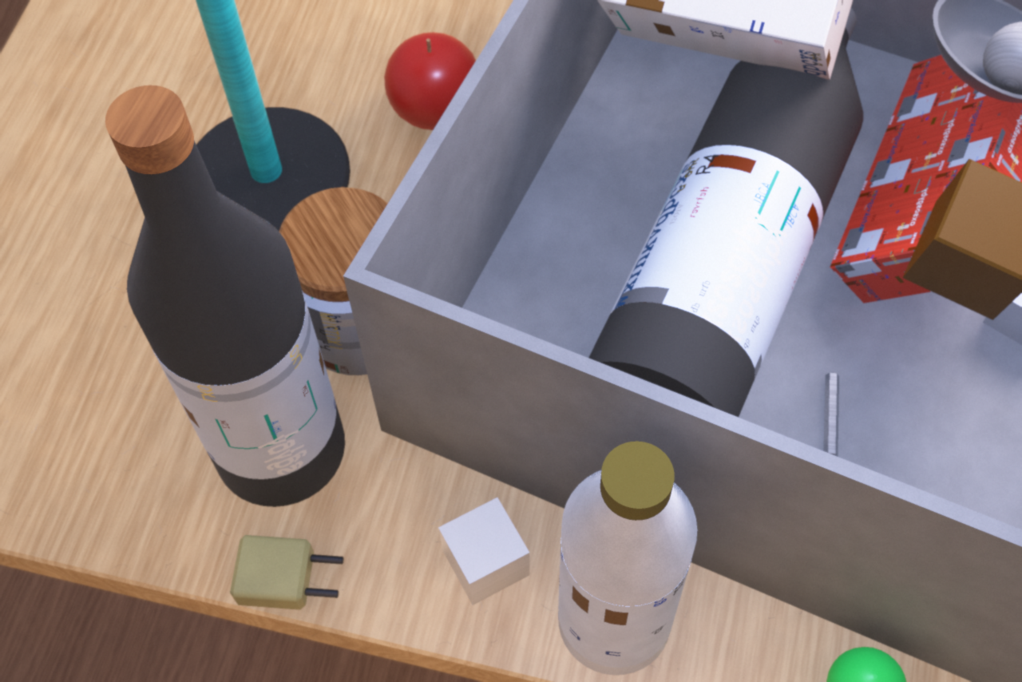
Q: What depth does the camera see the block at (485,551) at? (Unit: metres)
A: 0.698 meters
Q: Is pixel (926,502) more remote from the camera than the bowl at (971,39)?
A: No
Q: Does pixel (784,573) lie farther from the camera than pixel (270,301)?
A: Yes
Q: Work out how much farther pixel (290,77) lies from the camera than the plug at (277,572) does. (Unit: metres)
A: 0.192 meters
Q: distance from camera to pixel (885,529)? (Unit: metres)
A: 0.595 meters
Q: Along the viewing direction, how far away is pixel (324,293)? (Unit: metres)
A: 0.709 meters
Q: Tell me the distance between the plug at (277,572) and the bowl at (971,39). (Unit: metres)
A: 0.499 meters
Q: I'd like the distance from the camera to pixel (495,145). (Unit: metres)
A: 0.748 meters
